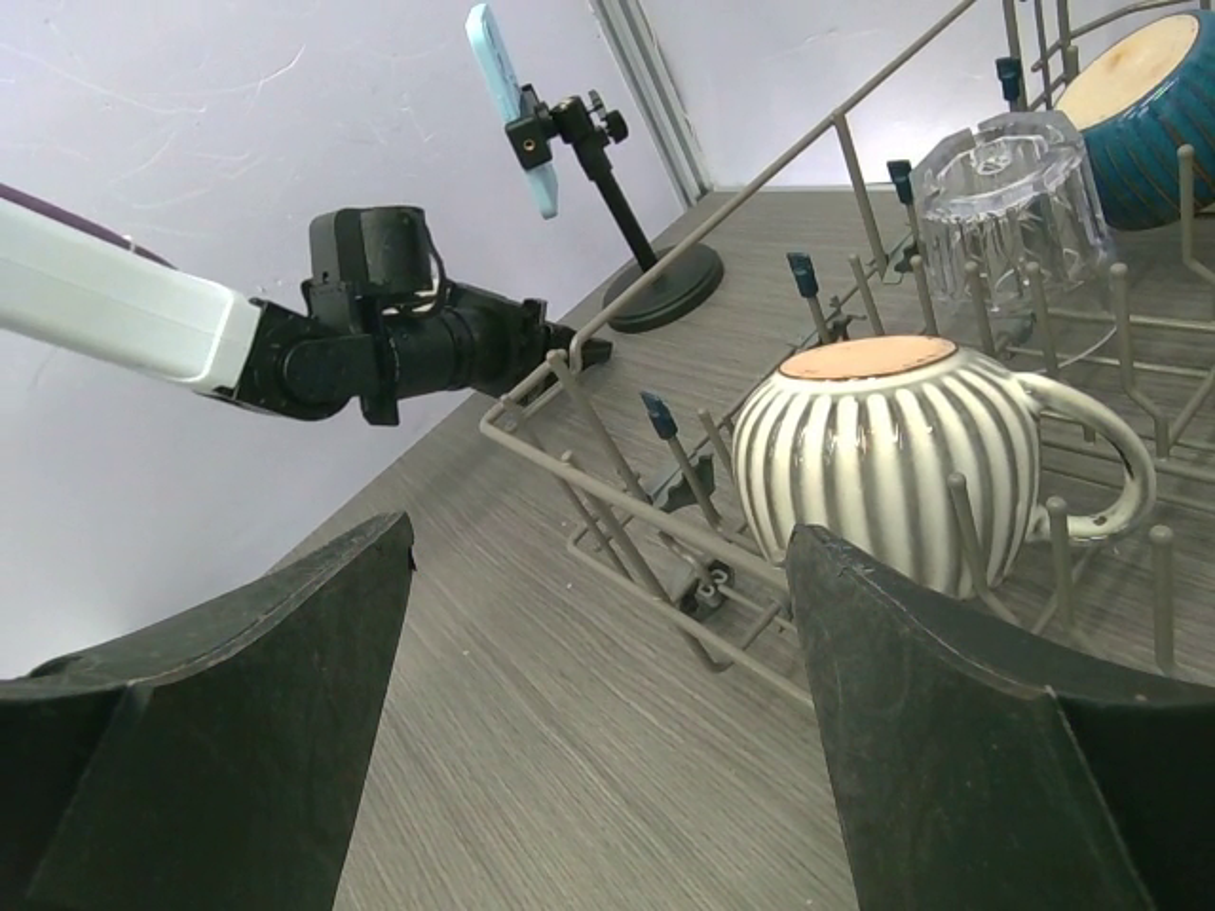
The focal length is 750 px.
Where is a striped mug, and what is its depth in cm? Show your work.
Position in the image: (855, 435)
Edges: (735, 427), (1153, 506)
Apparent size = sqrt((1153 - 735)^2 + (506 - 427)^2) = 425 px
True size: about 12.9 cm
Distance = focal length * true size / apparent size = 750 * 12.9 / 425 = 22.8 cm
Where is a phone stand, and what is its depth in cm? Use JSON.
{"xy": [583, 128], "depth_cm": 56.1}
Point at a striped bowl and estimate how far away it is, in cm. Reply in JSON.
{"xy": [1141, 103], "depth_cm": 31.3}
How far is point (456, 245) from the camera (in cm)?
71.8
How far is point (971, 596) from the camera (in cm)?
23.7
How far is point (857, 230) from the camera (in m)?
0.578
